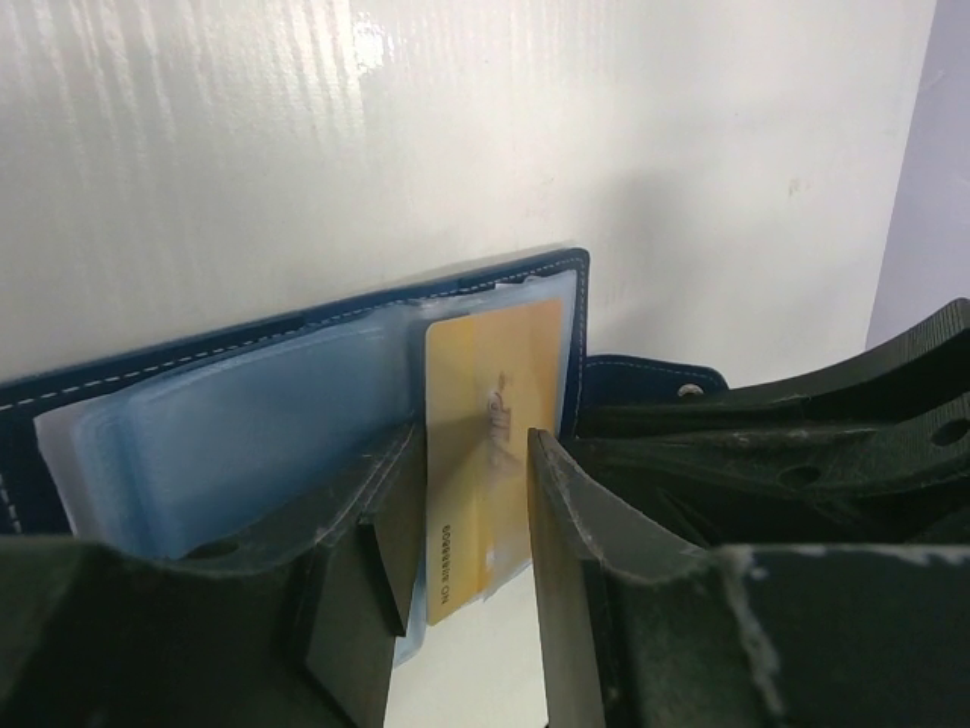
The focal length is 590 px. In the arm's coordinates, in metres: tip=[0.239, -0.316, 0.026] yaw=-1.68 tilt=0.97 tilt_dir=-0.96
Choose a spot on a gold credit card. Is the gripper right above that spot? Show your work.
Gold credit card: pixel (493, 440)
Going straight down, the gripper lands at: (461, 421)
Gap right in the picture: about 0.011 m
Gap up in the picture: about -0.009 m
Picture right, in the arm's axes = (cos(yaw), sin(yaw)) = (cos(-1.68), sin(-1.68)) = (-0.109, -0.994)
Picture up, in the arm's axes = (-sin(yaw), cos(yaw)) = (0.994, -0.109)
Move = gap right * picture right + gap up * picture up = 0.011 * (-0.109, -0.994) + (-0.009) * (0.994, -0.109) = (-0.010, -0.010) m
Goal = tip + move = (0.239, -0.316) + (-0.010, -0.010) = (0.229, -0.326) m
Distance to move = sqrt((-0.010)^2 + (-0.010)^2) = 0.014 m
Lined up (within 0.02 m)? 0.014 < 0.02, so yes
